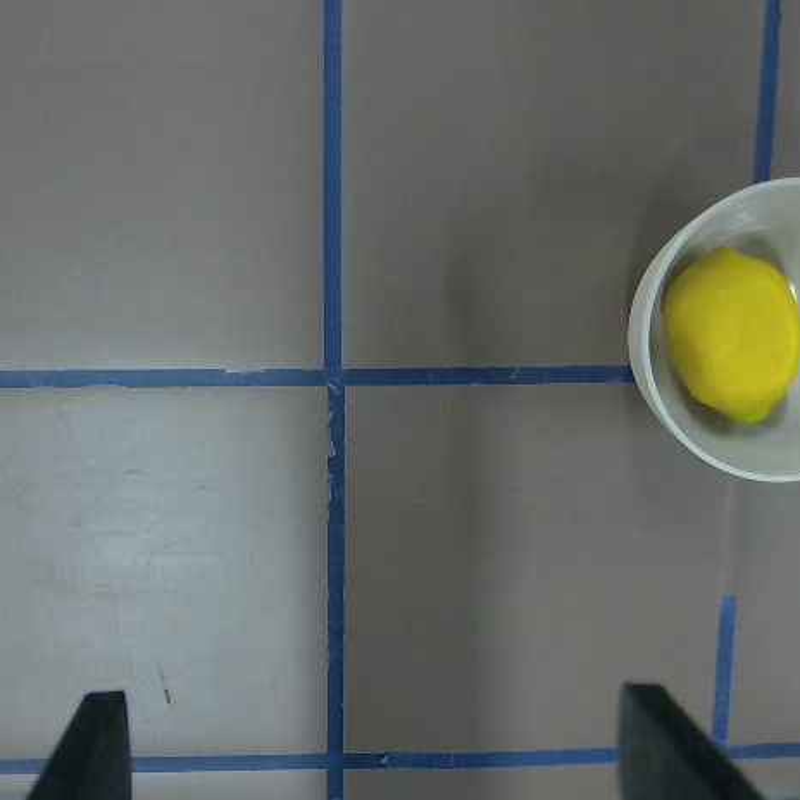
The end-effector-frame vertical offset from the gripper line to the lemon comes out to 7 cm up.
Measured sideways from the fingers, the position of the lemon is 20 cm to the right.
Moving straight along its axis, the tool tip reaches the level of the lemon after 26 cm.
